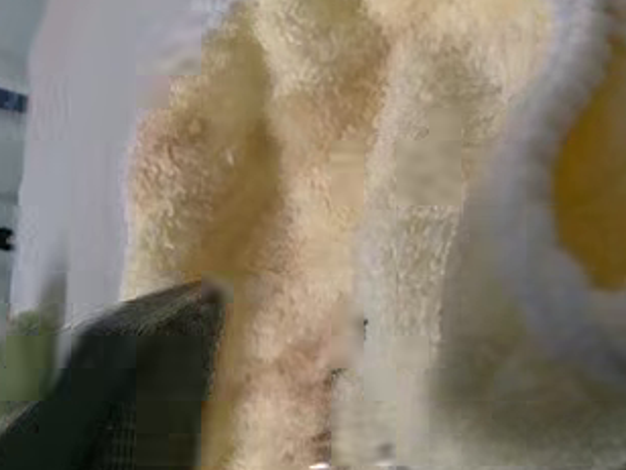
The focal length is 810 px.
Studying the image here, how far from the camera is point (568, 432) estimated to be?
0.08 m

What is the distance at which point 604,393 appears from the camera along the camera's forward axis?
76mm

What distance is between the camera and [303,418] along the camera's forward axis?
0.14 m

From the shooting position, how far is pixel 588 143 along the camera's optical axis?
86mm

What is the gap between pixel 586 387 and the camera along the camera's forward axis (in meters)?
0.08

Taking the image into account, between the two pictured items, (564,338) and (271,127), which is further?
(271,127)

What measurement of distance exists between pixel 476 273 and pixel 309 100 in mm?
72

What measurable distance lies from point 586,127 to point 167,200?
9.0 cm

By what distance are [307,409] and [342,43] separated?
6.4cm

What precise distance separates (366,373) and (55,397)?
59mm

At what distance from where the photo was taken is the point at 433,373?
3.65 inches

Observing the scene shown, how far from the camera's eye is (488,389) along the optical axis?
0.273ft

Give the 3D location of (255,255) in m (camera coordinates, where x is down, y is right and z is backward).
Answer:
(0.004, -0.011, -0.155)

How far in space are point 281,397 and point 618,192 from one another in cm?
8.3

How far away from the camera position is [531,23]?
98mm

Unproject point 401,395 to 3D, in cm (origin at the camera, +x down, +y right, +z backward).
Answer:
(2.2, 1.2, -11.1)

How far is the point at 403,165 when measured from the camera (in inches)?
4.66

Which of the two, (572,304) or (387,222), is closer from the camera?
(572,304)

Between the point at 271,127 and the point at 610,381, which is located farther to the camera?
the point at 271,127

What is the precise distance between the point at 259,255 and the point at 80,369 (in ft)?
0.26

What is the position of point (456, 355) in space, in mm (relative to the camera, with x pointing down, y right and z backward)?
(13, 16, -86)
